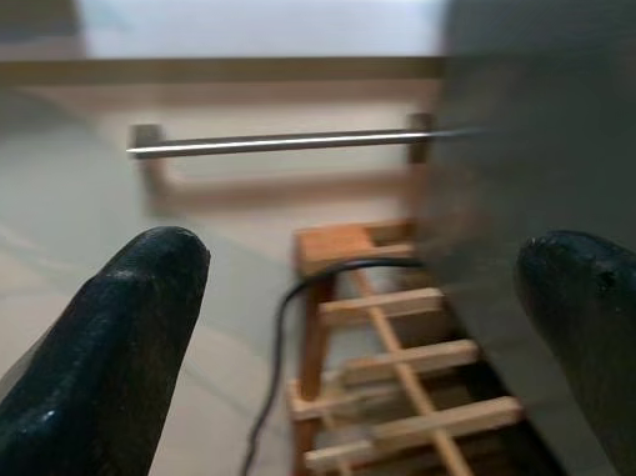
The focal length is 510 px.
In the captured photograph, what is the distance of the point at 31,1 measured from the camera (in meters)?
0.22

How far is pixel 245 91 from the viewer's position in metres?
0.30

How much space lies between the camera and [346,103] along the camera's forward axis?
0.32m

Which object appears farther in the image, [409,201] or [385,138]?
[409,201]

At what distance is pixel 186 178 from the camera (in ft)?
1.06

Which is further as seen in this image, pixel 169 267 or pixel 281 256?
pixel 281 256

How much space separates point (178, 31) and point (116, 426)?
24.1 centimetres

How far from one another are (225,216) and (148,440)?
280 millimetres

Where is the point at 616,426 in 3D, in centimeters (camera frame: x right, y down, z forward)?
(4.6, 2.9, 7.7)

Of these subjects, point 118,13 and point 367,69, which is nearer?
point 118,13

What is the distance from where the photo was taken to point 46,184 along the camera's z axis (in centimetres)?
30.5

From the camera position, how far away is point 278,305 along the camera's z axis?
411 mm

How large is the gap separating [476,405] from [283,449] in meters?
0.33

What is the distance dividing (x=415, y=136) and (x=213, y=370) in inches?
10.35

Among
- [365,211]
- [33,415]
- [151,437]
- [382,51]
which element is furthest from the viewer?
[365,211]

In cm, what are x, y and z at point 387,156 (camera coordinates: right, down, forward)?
(4.8, -5.7, 34.8)

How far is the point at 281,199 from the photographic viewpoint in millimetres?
352

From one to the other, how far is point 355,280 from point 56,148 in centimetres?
20.3

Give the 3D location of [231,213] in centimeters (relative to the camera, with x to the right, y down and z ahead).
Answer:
(-6.1, -1.7, 35.0)

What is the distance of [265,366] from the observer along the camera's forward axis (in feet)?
1.48

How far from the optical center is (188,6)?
0.26m

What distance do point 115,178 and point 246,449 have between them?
33.2cm

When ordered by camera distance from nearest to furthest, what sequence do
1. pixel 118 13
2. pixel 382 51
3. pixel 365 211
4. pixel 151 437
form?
pixel 151 437
pixel 118 13
pixel 382 51
pixel 365 211
